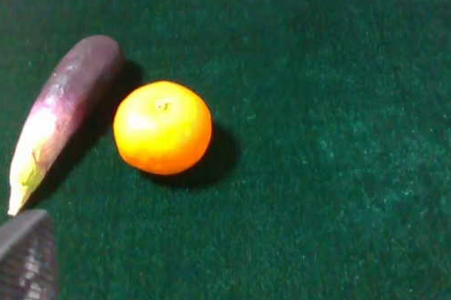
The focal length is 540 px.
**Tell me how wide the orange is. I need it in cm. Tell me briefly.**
Maybe 7.5 centimeters.

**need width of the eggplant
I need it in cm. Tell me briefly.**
Close to 4.0 centimeters.

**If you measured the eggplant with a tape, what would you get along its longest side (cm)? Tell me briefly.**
Somewhere around 14.5 centimeters.

